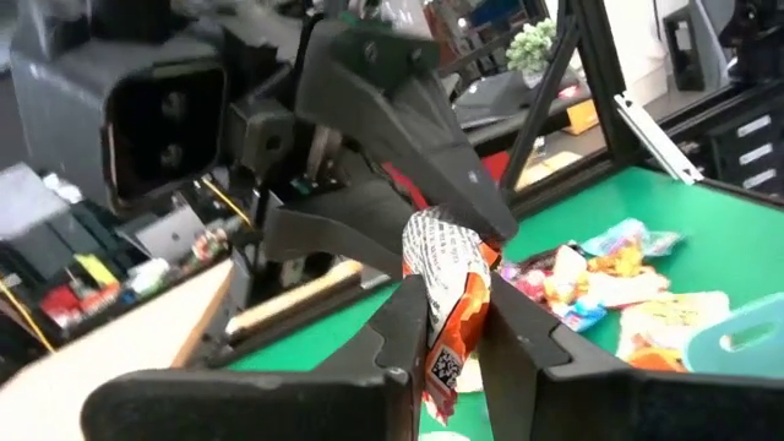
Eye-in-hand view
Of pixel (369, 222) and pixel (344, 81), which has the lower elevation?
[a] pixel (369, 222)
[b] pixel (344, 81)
a
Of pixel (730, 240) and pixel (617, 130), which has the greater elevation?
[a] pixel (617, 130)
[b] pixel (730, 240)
a
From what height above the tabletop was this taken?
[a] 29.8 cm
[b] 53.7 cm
a
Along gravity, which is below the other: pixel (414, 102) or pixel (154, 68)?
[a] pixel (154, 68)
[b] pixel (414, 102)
b
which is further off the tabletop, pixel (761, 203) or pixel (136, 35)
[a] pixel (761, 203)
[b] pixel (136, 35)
b
